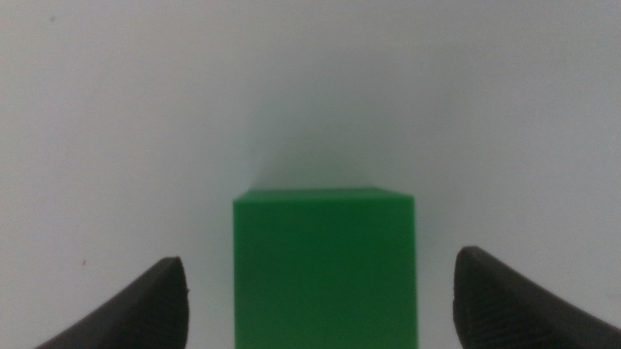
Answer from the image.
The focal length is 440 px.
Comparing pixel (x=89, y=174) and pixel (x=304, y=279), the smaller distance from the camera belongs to pixel (x=304, y=279).
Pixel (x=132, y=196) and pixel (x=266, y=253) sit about 64 mm from each other.
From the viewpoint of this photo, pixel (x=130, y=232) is 164 mm away.
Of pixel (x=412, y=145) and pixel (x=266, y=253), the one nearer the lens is pixel (x=266, y=253).
